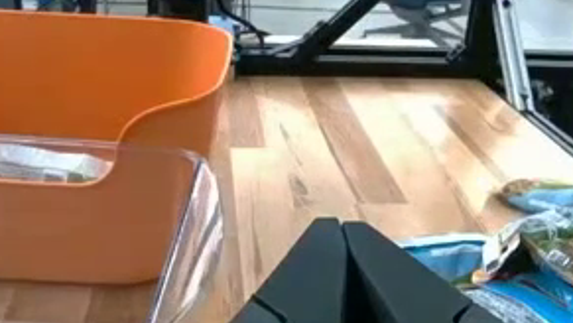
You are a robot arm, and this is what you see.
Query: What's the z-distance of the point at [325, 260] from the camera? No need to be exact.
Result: 9 centimeters
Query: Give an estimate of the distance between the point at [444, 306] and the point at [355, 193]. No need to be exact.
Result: 42 centimeters
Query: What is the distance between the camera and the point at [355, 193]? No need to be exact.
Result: 50 centimeters
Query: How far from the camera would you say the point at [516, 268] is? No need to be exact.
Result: 36 centimeters
